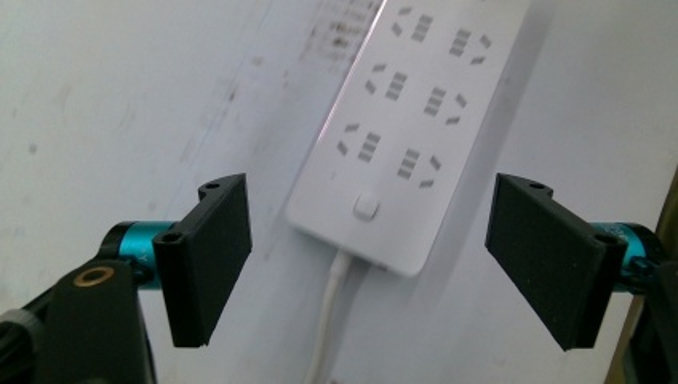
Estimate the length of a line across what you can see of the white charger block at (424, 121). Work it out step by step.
True size ≈ 8.5 cm
Edges: (342, 87), (472, 141)
Size in the image = √((472 - 342)² + (141 - 87)²) = 141 px
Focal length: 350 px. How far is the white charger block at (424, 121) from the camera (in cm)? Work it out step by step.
Depth = focal length · true size / size in the image = 350 · 8.5 / 141 = 21.1 cm
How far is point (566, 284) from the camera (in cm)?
7.7
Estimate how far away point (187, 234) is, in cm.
7.3
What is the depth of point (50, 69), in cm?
25.7
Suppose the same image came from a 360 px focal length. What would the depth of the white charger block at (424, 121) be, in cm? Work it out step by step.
Depth = focal length · true size / size in the image = 360 · 8.5 / 141 = 21.7 cm
